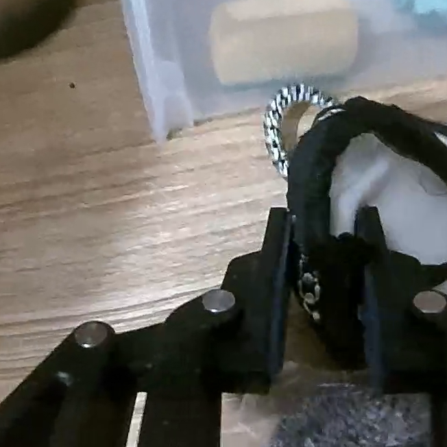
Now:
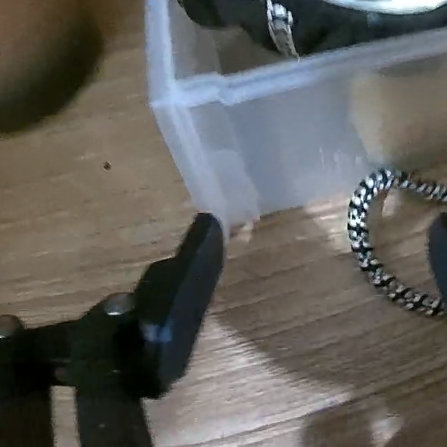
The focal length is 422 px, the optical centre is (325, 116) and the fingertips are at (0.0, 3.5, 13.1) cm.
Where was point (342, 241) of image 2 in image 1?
[260, 146]
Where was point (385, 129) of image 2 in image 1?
[298, 39]
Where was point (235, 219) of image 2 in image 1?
[173, 119]
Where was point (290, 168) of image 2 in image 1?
[218, 68]
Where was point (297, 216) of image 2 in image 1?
[225, 125]
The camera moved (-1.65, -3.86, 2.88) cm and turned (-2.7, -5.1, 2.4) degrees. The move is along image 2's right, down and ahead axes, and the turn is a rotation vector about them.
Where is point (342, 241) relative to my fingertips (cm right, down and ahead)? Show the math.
Match in image 1: (260, 146)
Lens distortion: small
Without the rotation = (260, 146) rotated by (2.7, 5.1, -2.4) degrees = (299, 128)
Disparity in y = 128 − 241 = -113 px
Pixels from centre = 128 − 116 = 12 px
Depth = (focal length × move down − pixels from centre × move ahead) ÷ disparity = (422 × (-3.86) − 12 × 2.88) ÷ (-113) = (-1628.92 − 34.56) ÷ (-113) = -1663.48 ÷ (-113) = 14.7 cm
Right of the camera = (x − centre x) × depth ÷ focal length = (342 − 325) × 14.7 ÷ 422 = 0.6 cm
Down from the camera = (y − centre y) × depth ÷ focal length = (241 − 116) × 14.7 ÷ 422 = 4.4 cm
From the fingertips = (right, down, depth) − fingertips = (0.6, 4.4, 14.7) − (0.0, 3.5, 13.1) = (0.6, 0.9, 1.6) cm
If I closed now, would that point be between the fingertips? maybe
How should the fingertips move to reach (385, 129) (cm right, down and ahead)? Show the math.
Match in image 1: (298, 39)
Lens distortion: small
Without the rotation = (298, 39) rotated by (2.7, 5.1, -2.4) degrees = (332, 19)
Disparity in y = 19 − 129 = -110 px
Pixels from centre = 19 − 116 = -97 px
Depth = (focal length × move down − pixels from centre × move ahead) ÷ disparity = (422 × (-3.86) − (-97) × 2.88) ÷ (-110) = (-1628.92 − (-279.36)) ÷ (-110) = -1349.56 ÷ (-110) = 12.3 cm
Right of the camera = (x − centre x) × depth ÷ focal length = (385 − 325) × 12.3 ÷ 422 = 1.7 cm
Down from the camera = (y − centre y) × depth ÷ focal length = (129 − 116) × 12.3 ÷ 422 = 0.4 cm
From the fingertips = (right, down, depth) − fingertips = (1.7, 0.4, 12.3) − (0.0, 3.5, 13.1) = (1.7, -3.1, -0.8) cm
If I closed now, would that point be between the fingertips? no
